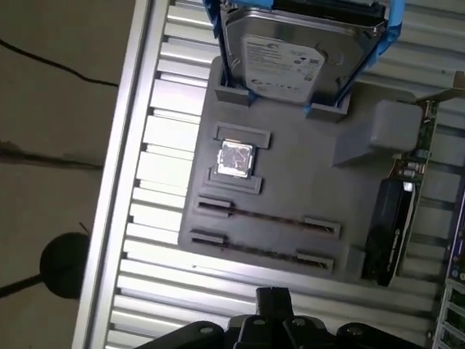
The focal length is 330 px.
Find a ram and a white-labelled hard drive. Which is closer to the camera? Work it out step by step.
Ram: at (266, 218), depth ~ 33.7 cm
White-labelled hard drive: at (299, 57), depth ~ 23.1 cm
Compare the depths: 23.1 < 33.7
Answer: white-labelled hard drive
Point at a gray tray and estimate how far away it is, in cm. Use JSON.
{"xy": [312, 176], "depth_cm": 33.6}
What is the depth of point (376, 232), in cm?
29.4
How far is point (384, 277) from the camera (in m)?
0.270
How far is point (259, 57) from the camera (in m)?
0.245
